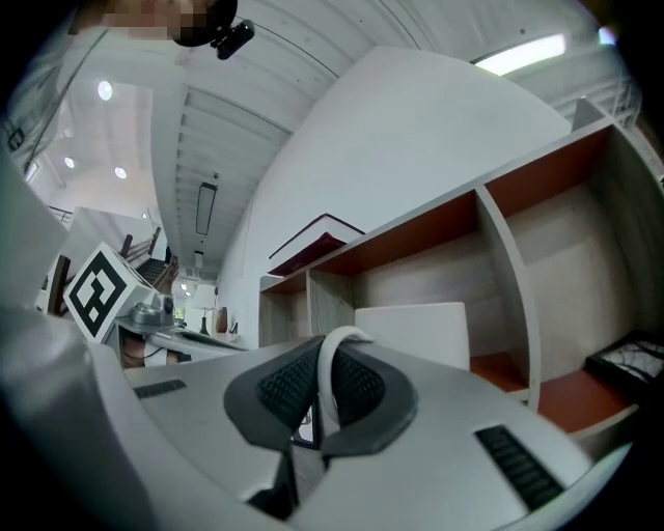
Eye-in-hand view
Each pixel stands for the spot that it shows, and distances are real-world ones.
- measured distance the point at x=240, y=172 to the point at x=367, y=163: 208cm
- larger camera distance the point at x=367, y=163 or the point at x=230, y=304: the point at x=230, y=304
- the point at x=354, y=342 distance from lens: 10cm
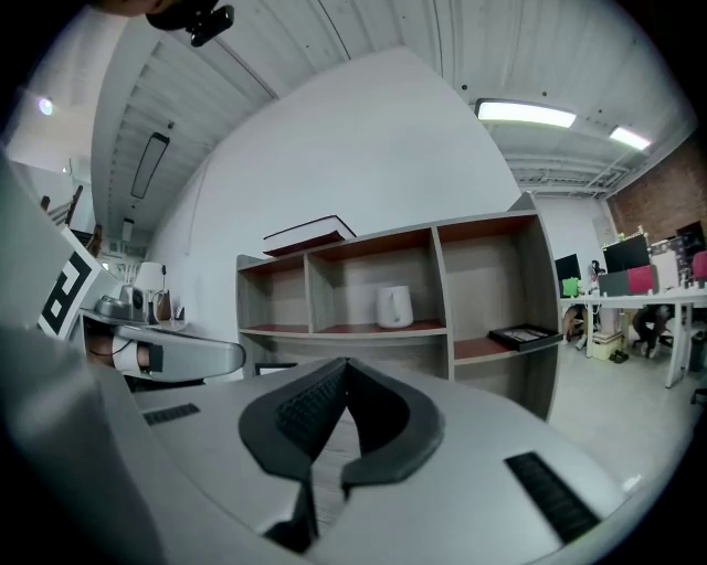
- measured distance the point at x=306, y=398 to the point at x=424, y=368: 44cm
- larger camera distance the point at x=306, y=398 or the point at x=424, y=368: the point at x=424, y=368
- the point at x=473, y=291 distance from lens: 38cm
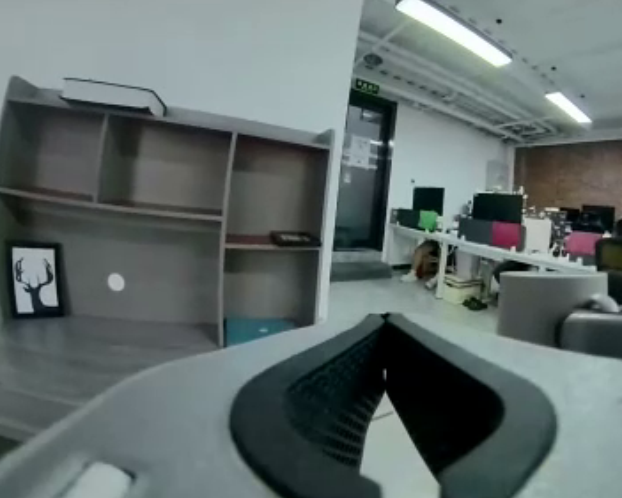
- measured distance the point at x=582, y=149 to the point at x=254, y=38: 547cm
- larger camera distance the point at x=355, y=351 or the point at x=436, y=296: the point at x=436, y=296
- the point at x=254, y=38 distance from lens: 68cm
